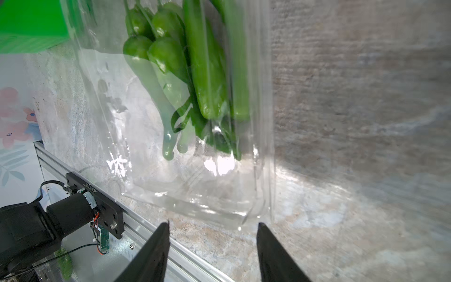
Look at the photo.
Input: wrist cam says up or down from the tool axis for the green basket seen at column 33, row 28?
A. down B. up
Output: B.
Input: The distance from the gripper fingertips to the container seen at column 165, row 162 is what?
A. 0.129 metres B. 0.249 metres
Output: A.
Input: how far forward must the claw go to be level with the black bracket seen at column 110, row 210
A. 0.053 metres B. 0.147 metres C. 0.088 metres D. 0.032 metres
Output: B.
Input: Does the end effector have to travel left to line up with the green basket seen at column 33, row 28?
A. No B. Yes
Output: B.
Input: How far to the left or right of where the gripper is pointing is the black bracket seen at column 110, row 210?
A. left by 0.199 metres B. right by 0.199 metres
Output: A.
Input: remaining TCP advance to the green basket seen at column 33, row 28?
A. 0.079 metres B. 0.136 metres
Output: B.
